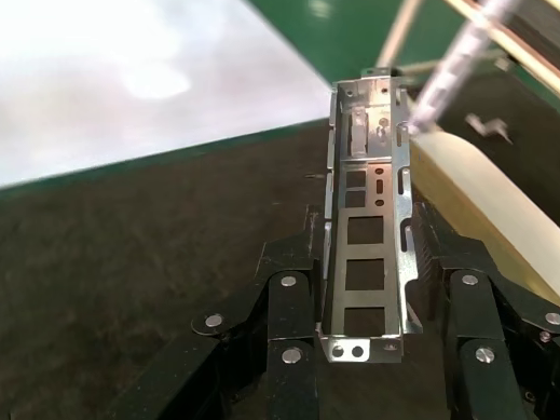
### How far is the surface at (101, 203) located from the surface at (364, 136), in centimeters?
approx 20.1 cm

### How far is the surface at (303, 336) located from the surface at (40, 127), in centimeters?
approx 47.1 cm

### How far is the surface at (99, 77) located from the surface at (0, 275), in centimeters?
approx 34.3 cm

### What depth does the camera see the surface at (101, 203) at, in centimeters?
Estimated at 32.1 cm.

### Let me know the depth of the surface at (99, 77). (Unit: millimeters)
Somewhere near 559 mm.

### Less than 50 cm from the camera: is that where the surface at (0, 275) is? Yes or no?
Yes

